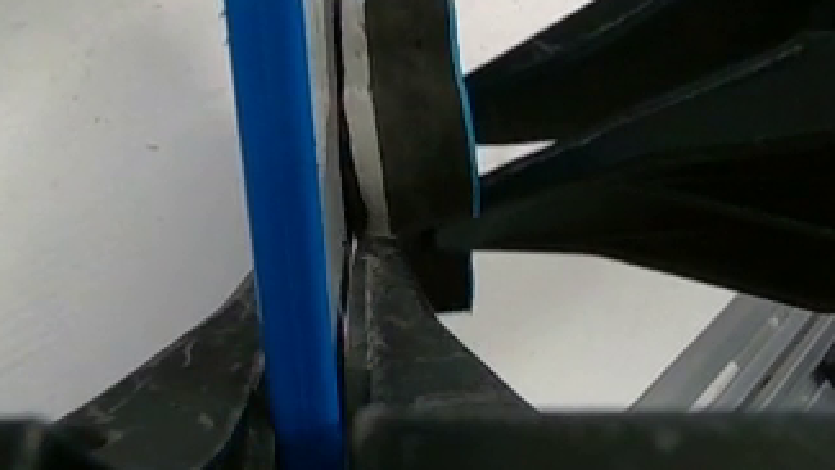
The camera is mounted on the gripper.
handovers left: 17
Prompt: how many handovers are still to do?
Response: 17 handovers

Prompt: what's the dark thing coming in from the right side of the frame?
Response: It looks like a black gripper with two pointed fingers.

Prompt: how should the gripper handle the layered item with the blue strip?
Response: Grip gently, keep it upright

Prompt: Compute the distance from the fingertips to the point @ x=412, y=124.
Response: About 2.2 cm from the point @ x=412, y=124.

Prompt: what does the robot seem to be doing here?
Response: Gripping or handing over a layered item

